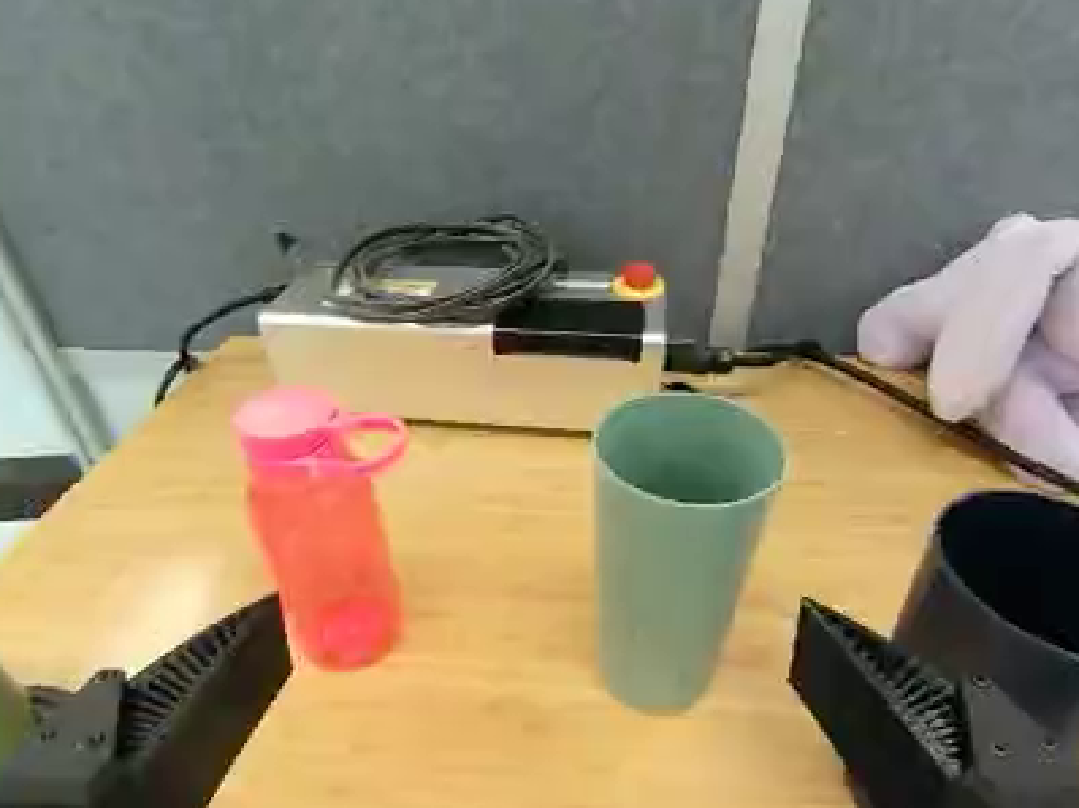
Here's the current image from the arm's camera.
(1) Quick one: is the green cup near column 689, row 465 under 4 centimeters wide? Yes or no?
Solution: No.
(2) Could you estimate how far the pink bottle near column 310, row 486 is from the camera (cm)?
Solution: Depth: 29.4 centimeters.
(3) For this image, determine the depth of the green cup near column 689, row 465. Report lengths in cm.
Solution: 33.6 centimeters.
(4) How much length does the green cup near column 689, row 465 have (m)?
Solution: It's about 0.157 meters long.
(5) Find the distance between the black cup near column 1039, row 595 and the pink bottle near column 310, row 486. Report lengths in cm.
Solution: It's about 32.0 centimeters.
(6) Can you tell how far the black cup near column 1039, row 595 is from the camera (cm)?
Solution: Looks like 27.0 centimeters.
